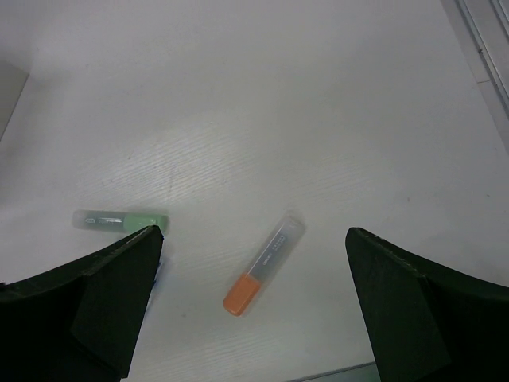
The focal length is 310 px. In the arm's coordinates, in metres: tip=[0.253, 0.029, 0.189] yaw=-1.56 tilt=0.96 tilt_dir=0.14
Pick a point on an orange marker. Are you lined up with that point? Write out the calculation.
Orange marker: pixel (289, 231)
Going straight down, the gripper lands at: (288, 225)
Gap right in the picture ~ 0.000 m
Gap up in the picture ~ -0.006 m
Picture right, in the arm's axes = (cos(yaw), sin(yaw)) = (cos(-1.56), sin(-1.56)) = (0.011, -1.000)
Picture up, in the arm's axes = (-sin(yaw), cos(yaw)) = (1.000, 0.011)
Move = gap right * picture right + gap up * picture up = 0.000 * (0.011, -1.000) + (-0.006) * (1.000, 0.011) = (-0.006, 0.000) m
Target = tip + move = (0.253, 0.029) + (-0.006, 0.000) = (0.247, 0.029) m
Length of the move = sqrt((-0.006)**2 + 0.000**2) = 0.006 m
Lined up (within 0.02 m)? 0.006 < 0.02, so yes
